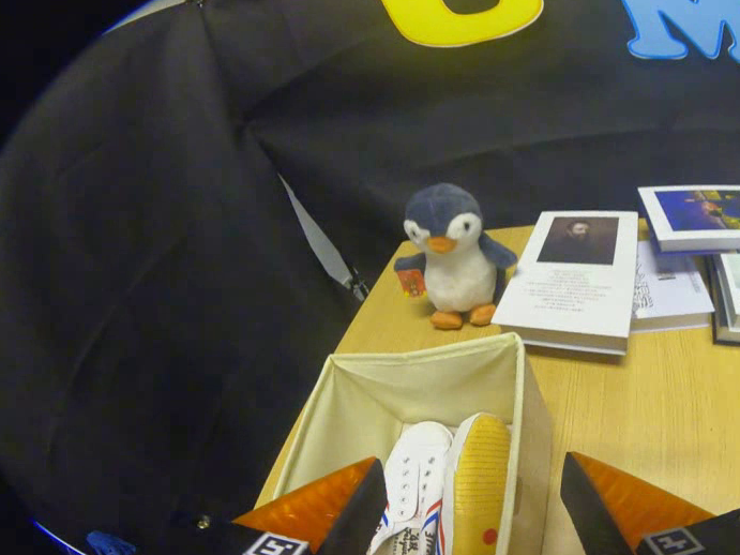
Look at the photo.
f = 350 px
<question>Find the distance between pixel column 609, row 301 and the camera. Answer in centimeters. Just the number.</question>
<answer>32.9</answer>
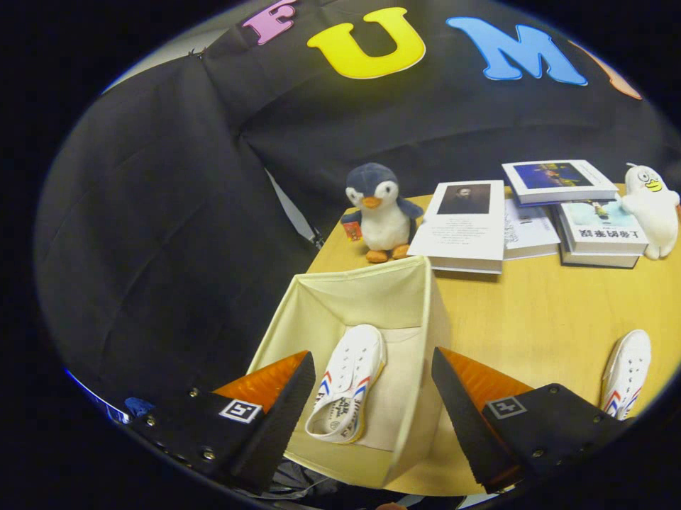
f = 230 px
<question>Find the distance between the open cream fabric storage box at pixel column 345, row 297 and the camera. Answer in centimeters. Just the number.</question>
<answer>32.7</answer>
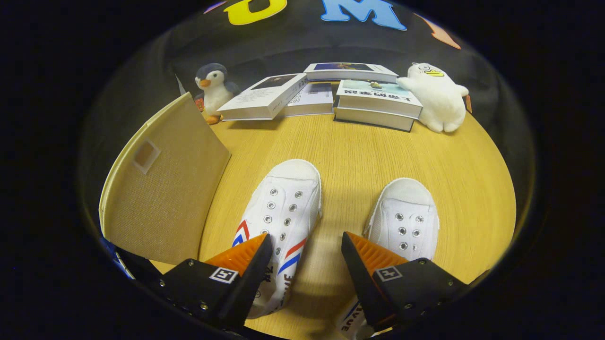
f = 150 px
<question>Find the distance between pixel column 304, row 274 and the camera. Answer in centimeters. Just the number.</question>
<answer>14.3</answer>
